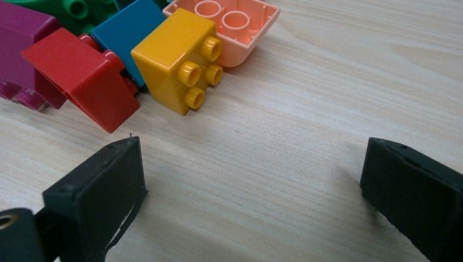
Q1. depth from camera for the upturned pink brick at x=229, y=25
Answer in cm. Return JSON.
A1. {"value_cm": 11.6}

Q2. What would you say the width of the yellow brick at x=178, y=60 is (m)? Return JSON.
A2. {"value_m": 0.040}

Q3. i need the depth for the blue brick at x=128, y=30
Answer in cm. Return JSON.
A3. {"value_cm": 10.2}

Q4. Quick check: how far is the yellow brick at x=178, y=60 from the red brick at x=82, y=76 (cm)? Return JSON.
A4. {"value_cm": 3.5}

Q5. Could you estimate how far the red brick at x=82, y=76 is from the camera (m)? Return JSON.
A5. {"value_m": 0.085}

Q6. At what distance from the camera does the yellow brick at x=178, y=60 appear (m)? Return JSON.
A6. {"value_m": 0.088}

